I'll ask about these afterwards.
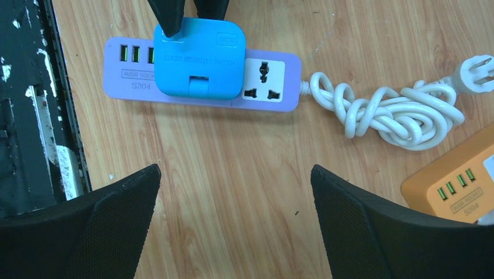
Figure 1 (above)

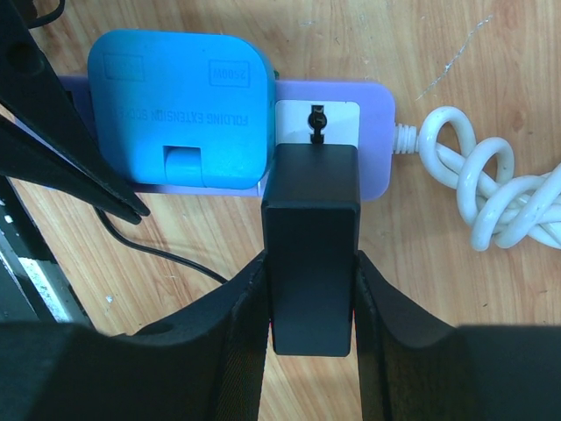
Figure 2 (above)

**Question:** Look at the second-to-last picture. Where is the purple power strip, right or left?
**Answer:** left

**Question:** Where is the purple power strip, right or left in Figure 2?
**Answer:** right

